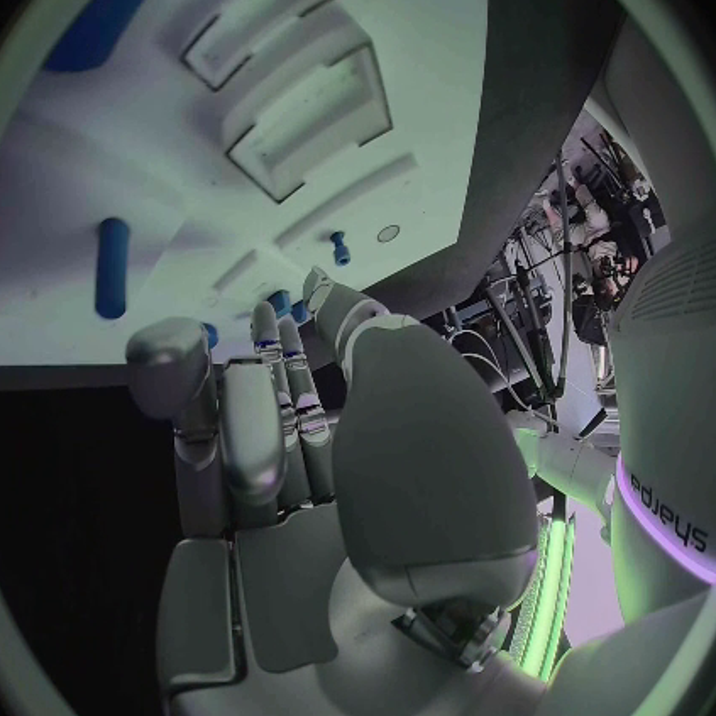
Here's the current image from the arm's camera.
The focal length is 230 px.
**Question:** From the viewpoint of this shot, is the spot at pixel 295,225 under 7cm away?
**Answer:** no

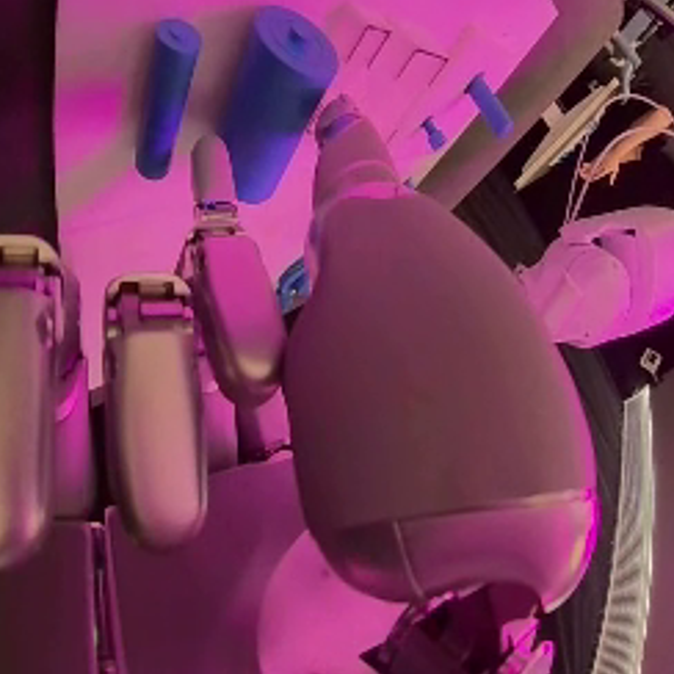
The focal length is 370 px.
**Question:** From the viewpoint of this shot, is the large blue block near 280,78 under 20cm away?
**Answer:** yes

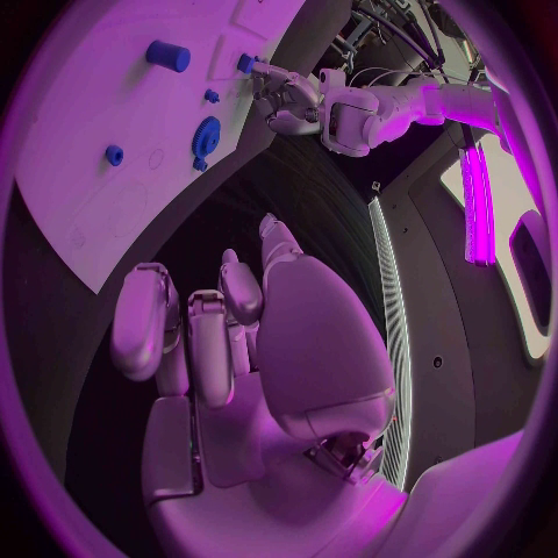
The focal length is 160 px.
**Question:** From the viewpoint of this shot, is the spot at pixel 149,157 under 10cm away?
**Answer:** no

